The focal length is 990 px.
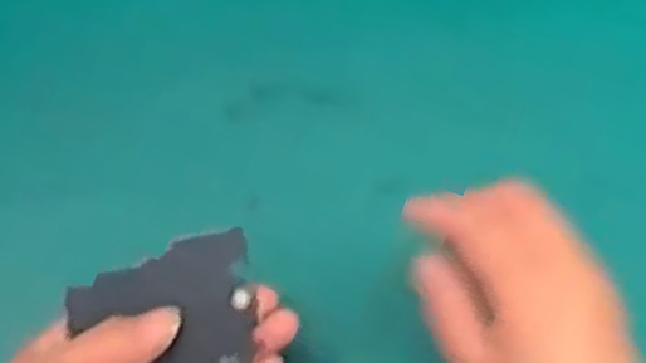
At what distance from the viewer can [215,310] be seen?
40.6cm

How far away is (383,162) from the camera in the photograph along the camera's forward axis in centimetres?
56.4

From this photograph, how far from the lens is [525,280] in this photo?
38.3 cm

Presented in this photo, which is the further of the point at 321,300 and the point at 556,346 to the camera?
the point at 321,300

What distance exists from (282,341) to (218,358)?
28 mm

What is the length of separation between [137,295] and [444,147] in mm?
225

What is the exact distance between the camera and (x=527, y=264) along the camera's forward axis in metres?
0.385

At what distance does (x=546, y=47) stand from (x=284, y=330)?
0.784ft

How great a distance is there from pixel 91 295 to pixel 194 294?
0.043 metres

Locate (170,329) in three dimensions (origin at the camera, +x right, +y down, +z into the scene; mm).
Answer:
(-61, 60, 395)

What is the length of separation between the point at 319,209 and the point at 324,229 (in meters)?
0.013

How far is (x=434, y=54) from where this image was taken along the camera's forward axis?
1.816 feet

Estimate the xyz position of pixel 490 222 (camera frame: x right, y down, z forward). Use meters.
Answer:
(0.068, 0.017, 0.395)

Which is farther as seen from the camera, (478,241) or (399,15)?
(399,15)

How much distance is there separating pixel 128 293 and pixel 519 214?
163mm

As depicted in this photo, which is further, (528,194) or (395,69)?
(395,69)

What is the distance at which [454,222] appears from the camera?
397mm

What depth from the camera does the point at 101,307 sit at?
0.406m

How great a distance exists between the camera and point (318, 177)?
0.561 meters

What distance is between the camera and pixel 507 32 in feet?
1.799

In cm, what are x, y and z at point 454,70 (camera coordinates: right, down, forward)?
(7.4, -6.2, 55.4)
